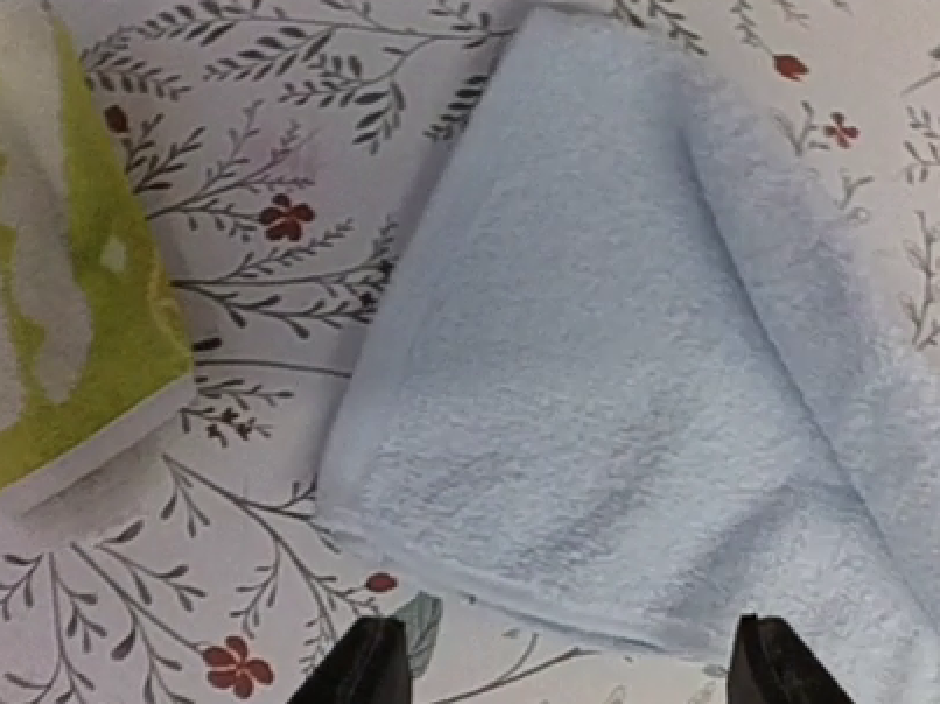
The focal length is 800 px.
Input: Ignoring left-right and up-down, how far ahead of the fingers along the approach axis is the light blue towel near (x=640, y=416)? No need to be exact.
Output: 11cm
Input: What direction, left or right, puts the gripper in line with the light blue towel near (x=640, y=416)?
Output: right
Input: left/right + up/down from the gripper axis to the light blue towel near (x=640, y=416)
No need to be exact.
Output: right: 2cm; down: 5cm
